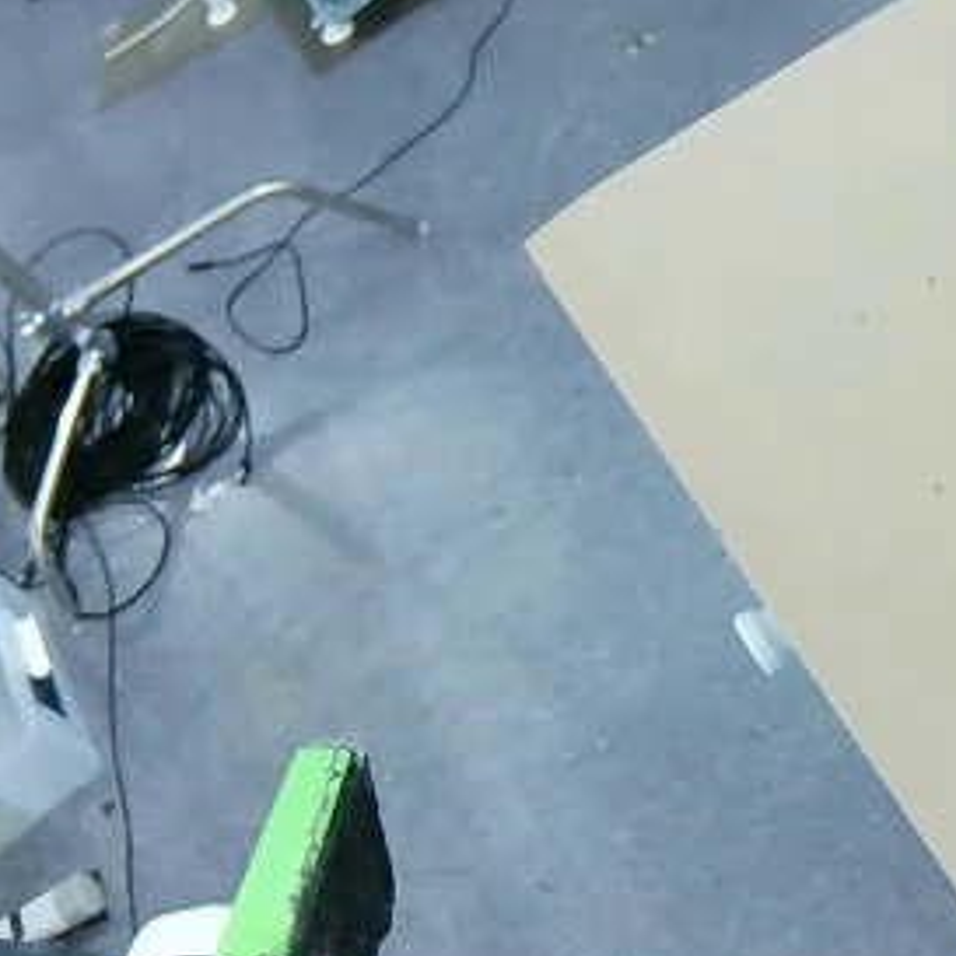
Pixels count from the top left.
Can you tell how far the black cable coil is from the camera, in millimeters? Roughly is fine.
1850
